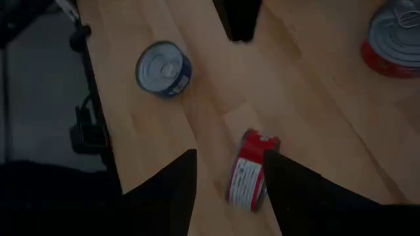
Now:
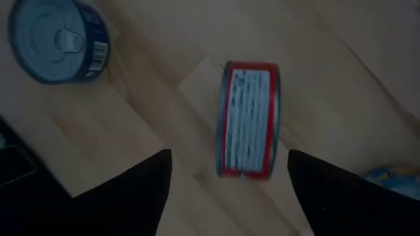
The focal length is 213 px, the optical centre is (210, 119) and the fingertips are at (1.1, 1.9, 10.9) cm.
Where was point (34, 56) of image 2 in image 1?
[145, 75]
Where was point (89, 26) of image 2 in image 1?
[184, 66]
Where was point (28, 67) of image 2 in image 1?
[139, 79]
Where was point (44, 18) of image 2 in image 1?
[159, 57]
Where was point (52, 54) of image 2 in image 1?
[155, 76]
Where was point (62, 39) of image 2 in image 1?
[165, 69]
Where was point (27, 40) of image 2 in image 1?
[145, 65]
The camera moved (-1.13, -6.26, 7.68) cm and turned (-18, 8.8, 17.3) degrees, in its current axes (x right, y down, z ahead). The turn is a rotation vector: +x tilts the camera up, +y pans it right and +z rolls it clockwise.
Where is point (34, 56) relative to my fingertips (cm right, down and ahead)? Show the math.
Same point in image 1: (145, 75)
Lens distortion: small
Without the rotation = (145, 75) rotated by (18, -8.8, -17.3) degrees = (74, 25)
Shift in x = 74 − 34 = 40 px
Pixels from centre = 74 − 210 = -136 px
Depth = (focal length × move right − pixels from centre × move ahead) ÷ shift = (213 × (-1.13) − (-136) × 7.68) ÷ 40 = (-240.69 − (-1044.48)) ÷ 40 = 803.79 ÷ 40 = 20.1 cm
Right of the camera ≈ -16.9 cm
Down from the camera ≈ -6.0 cm
From the fingertips = (right, down, depth) − fingertips = (-16.9, -6.0, 20.1) − (1.1, 1.9, 10.9) = (-18.0, -7.9, 9.2) cm
Is that point where the fingertips would close? no
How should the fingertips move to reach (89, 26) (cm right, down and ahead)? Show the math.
Same point in image 1: (184, 66)
Lens distortion: small
Without the rotation = (184, 66) rotated by (18, -8.8, -17.3) degrees = (115, 1)
Shift in x = 115 − 89 = 26 px
Pixels from centre = 115 − 210 = -95 px
Depth = (focal length × move right − pixels from centre × move ahead) ÷ shift = (213 × (-1.13) − (-95) × 7.68) ÷ 26 = (-240.69 − (-729.6)) ÷ 26 = 488.91 ÷ 26 = 18.8 cm
Right of the camera ≈ -10.8 cm
Down from the camera ≈ -8.3 cm
From the fingertips = (right, down, depth) − fingertips = (-10.8, -8.3, 18.8) − (1.1, 1.9, 10.9) = (-11.9, -10.2, 7.9) cm
Is that point where the fingertips would close? no
